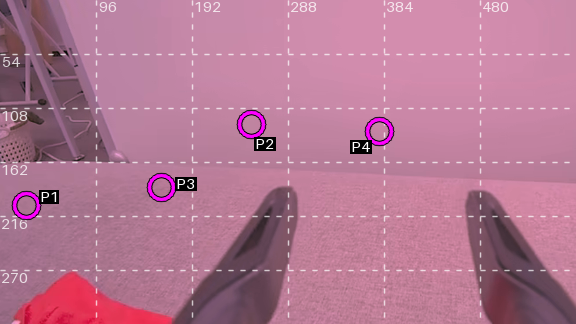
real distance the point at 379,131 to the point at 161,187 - 13.1 inches
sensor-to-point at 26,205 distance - 20.0 inches
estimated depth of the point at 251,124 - 30.3 inches
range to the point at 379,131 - 26.2 inches
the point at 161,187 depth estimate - 19.8 inches
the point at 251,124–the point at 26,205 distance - 14.1 inches
